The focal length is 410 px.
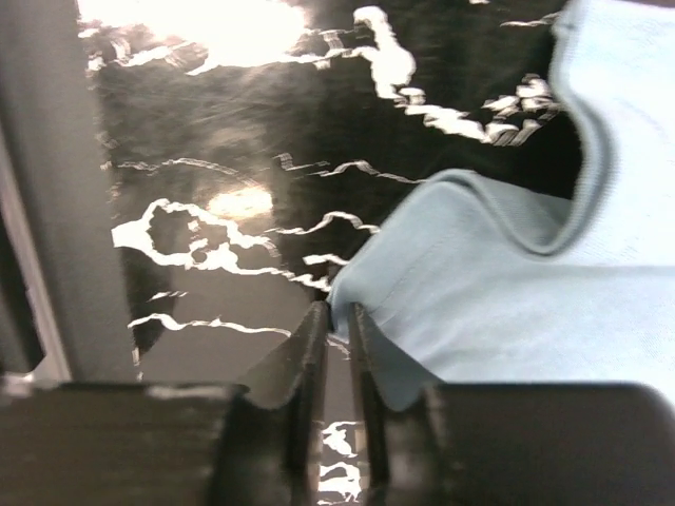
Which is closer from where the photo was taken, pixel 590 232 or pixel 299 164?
pixel 590 232

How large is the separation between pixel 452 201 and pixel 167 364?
0.127 meters

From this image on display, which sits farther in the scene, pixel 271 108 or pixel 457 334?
pixel 457 334

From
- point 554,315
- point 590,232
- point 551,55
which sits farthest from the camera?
point 554,315

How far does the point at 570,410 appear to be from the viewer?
0.033 m

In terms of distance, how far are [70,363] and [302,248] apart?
0.111m

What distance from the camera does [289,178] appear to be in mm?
126

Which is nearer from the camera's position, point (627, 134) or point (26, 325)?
point (627, 134)

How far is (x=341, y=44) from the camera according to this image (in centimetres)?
10.7

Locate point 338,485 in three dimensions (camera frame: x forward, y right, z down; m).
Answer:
(0.215, -0.002, 0.119)

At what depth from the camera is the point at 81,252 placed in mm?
138

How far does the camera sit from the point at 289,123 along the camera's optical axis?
11.7cm

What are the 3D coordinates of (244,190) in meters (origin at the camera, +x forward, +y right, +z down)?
(0.127, -0.030, -0.021)

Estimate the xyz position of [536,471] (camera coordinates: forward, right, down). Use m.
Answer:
(0.030, 0.014, 0.016)

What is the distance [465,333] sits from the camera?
0.156m

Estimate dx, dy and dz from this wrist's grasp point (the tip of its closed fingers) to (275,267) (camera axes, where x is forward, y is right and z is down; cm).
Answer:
(-0.7, -2.1, -1.6)

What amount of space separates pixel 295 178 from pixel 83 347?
0.366 feet

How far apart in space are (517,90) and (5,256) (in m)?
0.171

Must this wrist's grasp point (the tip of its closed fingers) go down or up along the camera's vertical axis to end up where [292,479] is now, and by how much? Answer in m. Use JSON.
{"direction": "down", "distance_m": 0.019}

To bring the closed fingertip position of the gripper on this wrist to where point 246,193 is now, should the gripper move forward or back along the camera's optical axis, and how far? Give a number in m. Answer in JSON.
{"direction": "back", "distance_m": 0.021}

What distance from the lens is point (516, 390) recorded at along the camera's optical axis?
3.4 cm

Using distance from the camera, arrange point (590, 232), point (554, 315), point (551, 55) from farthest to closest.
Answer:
1. point (554, 315)
2. point (551, 55)
3. point (590, 232)

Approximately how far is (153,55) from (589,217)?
0.370ft

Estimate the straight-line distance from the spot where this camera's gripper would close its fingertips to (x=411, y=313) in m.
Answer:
0.028

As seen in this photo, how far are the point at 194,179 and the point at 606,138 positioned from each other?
10.8 cm

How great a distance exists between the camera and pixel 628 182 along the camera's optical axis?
0.279 feet

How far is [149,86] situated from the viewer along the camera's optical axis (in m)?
0.111
